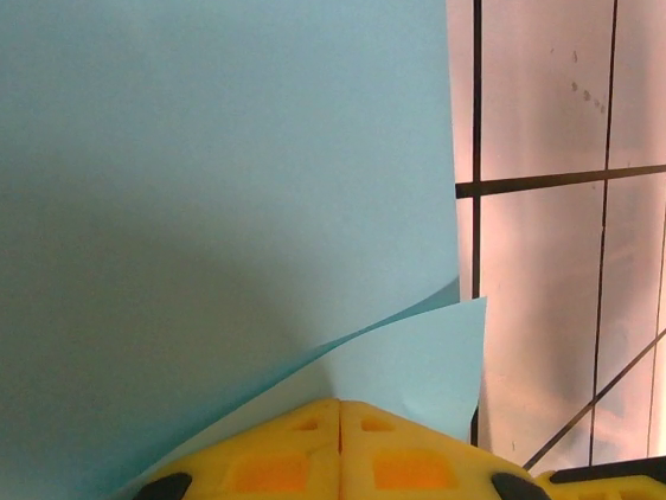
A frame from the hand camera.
- I want to know how far point 456,106 is from the camera. Answer in inches. Digits only.
= 5
- How far from the camera would you say point 239,56 is? Answer in inches. Digits only.
= 3
- camera to point 107,497 distance pls
Answer in inches. Digits only.
= 3
- What's the 3D distance point 504,455 to point 239,56? Answer in inches. Digits only.
= 6
